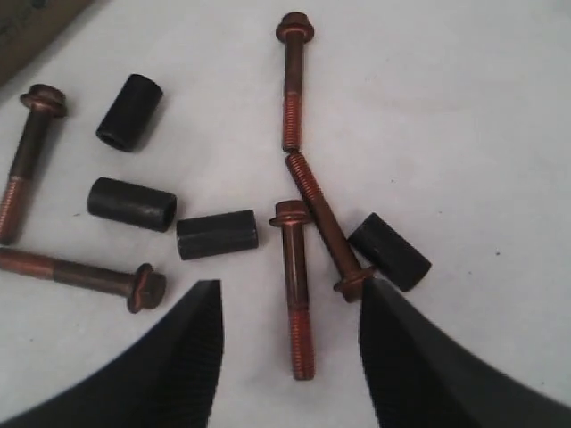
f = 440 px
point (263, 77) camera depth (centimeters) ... 25.0
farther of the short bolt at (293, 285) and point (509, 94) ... point (509, 94)
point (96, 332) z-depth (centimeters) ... 20.1
